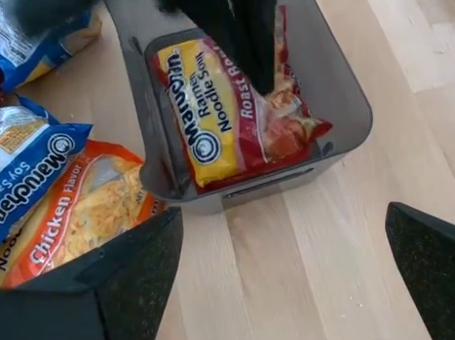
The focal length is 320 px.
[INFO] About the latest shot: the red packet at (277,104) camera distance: 22.3 cm.
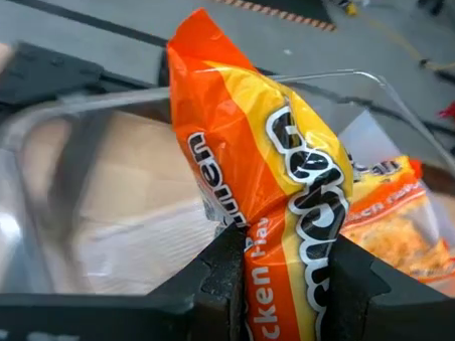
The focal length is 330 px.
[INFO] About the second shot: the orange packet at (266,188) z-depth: 8.3 cm.
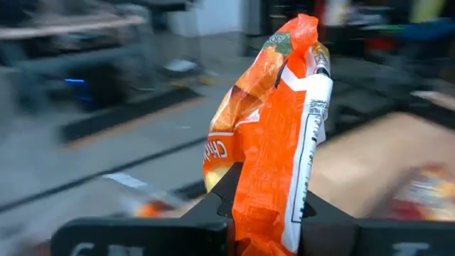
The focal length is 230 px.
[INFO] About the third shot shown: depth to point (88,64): 229.7 cm.
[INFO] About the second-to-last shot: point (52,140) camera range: 22.6 cm.
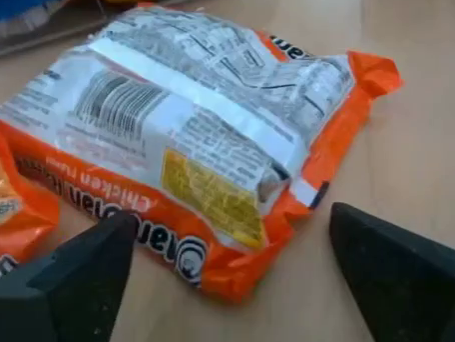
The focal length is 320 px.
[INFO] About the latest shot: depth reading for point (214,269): 9.4 cm.
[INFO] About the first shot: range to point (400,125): 26.4 cm.
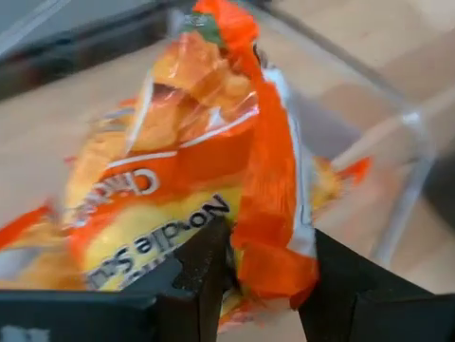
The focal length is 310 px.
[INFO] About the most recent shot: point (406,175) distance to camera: 23.2 cm.
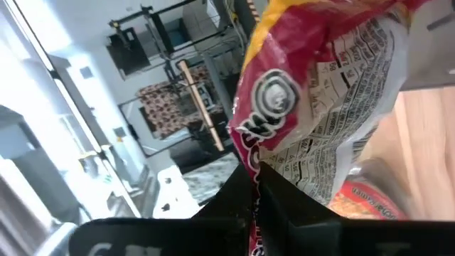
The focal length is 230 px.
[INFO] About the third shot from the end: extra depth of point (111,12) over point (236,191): 9.7 cm.
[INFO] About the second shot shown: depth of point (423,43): 274.8 cm.
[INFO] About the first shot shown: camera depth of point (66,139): 20.9 cm.
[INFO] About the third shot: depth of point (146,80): 309.9 cm.
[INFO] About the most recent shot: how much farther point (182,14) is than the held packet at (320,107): 348.1 cm.
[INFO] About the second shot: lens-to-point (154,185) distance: 24.4 cm.
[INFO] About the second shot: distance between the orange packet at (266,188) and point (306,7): 267.7 cm.
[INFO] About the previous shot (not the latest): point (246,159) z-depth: 9.8 cm.
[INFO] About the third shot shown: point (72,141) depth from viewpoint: 203.8 cm.
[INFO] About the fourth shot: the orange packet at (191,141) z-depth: 10.0 cm.
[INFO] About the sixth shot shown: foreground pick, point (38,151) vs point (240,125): Point (240,125).
